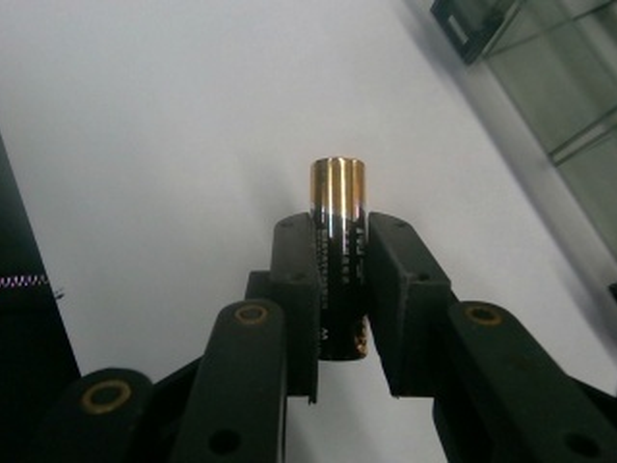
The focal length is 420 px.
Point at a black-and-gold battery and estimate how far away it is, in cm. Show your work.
Position in the image: (338, 176)
Edges: (338, 159), (338, 359)
Size in pixels = 359 − 159 = 200 px
True size ≈ 4.7 cm
Distance = focal length × true size / size in pixels = 420 × 4.7 / 200 = 9.9 cm
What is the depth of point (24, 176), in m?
0.149
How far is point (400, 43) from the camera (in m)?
0.164
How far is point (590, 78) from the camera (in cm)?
11.7
